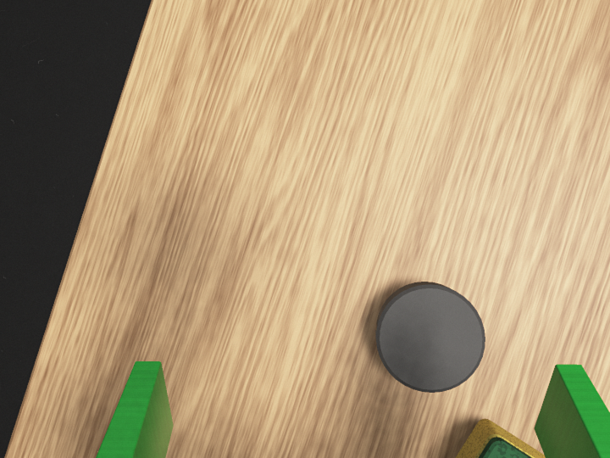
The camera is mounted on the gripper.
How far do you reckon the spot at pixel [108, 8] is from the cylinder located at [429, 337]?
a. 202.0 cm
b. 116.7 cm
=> b
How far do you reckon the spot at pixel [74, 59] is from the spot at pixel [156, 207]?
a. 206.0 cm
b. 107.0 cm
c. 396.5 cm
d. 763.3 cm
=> b
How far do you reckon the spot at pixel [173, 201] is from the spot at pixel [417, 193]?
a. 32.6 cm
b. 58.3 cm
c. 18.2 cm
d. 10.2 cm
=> d
